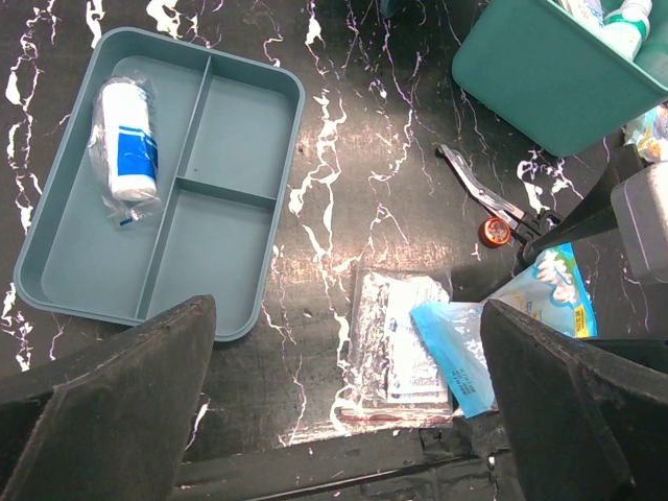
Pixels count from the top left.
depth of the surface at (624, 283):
40.7 cm
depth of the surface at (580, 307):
36.9 cm
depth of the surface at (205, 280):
33.8 cm
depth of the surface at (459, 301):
37.3 cm
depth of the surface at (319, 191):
37.2 cm
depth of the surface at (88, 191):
33.9 cm
